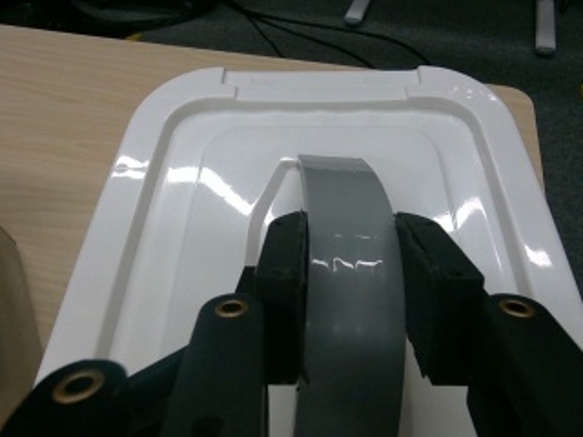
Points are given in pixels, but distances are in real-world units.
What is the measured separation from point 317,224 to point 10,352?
0.868 feet

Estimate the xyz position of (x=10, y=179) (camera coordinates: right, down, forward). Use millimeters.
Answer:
(-249, -35, 365)

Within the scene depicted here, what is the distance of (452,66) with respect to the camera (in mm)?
1428

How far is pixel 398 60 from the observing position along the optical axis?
146.1cm

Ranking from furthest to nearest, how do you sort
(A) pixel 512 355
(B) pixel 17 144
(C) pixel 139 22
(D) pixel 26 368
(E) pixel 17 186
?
(C) pixel 139 22, (B) pixel 17 144, (E) pixel 17 186, (D) pixel 26 368, (A) pixel 512 355

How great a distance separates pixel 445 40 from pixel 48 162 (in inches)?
61.47

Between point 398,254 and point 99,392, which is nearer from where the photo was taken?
point 99,392

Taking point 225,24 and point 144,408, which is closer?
point 144,408

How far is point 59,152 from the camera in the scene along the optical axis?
0.382 metres

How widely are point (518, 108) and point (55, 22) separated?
5.704 ft

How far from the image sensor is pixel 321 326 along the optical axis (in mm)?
87

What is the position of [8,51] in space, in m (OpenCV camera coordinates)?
(-0.331, -0.196, 0.483)

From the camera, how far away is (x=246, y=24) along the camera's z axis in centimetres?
164.8

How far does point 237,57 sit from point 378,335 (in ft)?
1.417

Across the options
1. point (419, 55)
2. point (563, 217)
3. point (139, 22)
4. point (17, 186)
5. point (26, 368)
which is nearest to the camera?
point (26, 368)

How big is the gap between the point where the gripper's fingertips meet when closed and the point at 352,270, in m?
0.020

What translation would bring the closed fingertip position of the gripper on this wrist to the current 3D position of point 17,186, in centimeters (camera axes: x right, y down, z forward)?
(-25.5, -3.4, 24.7)

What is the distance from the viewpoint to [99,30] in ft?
5.265

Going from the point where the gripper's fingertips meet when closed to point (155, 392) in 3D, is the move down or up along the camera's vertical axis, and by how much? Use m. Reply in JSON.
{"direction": "down", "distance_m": 0.022}

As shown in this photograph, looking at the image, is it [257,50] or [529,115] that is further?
[257,50]

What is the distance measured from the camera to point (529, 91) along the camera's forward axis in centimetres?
132.9

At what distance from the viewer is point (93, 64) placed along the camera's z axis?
0.459 m

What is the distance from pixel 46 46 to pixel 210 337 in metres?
0.552

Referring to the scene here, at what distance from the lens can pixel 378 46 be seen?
1.520 m

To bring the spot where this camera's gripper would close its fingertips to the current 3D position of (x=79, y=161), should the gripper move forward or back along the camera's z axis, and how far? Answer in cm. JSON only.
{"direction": "forward", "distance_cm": 26.1}

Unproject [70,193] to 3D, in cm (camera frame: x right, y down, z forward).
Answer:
(-18.9, -2.1, 35.1)

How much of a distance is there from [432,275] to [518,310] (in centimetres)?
1.6
